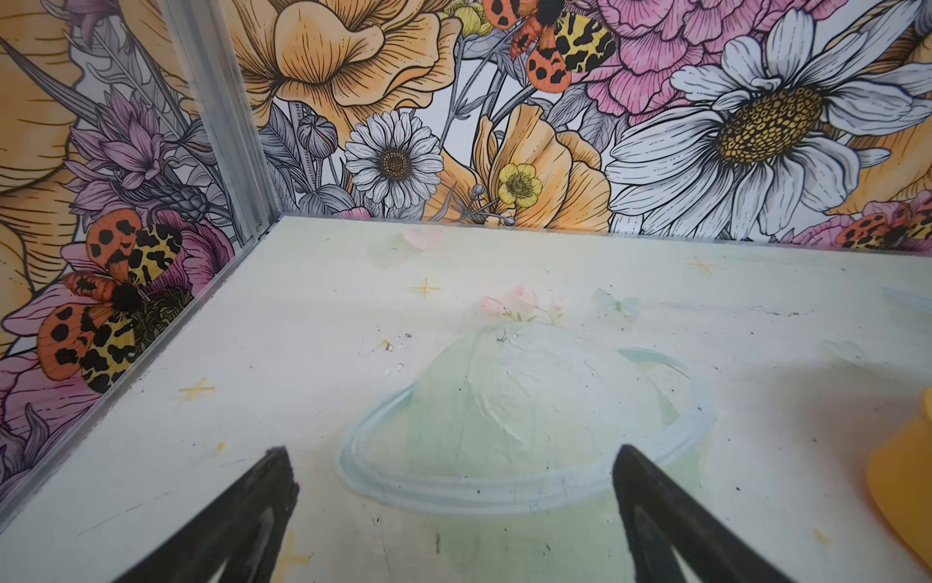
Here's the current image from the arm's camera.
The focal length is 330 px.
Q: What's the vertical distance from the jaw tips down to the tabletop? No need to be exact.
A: 5 inches
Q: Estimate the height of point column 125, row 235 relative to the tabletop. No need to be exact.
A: 2 inches
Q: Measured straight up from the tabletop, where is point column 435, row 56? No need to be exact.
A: 7 inches
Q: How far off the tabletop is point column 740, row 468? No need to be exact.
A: 0 inches
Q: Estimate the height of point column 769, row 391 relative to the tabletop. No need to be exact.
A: 0 inches
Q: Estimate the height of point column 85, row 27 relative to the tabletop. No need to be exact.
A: 8 inches
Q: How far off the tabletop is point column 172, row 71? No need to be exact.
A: 6 inches
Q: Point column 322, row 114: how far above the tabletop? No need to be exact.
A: 5 inches
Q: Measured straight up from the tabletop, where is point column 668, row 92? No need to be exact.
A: 6 inches
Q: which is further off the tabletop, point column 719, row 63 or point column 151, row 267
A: point column 719, row 63
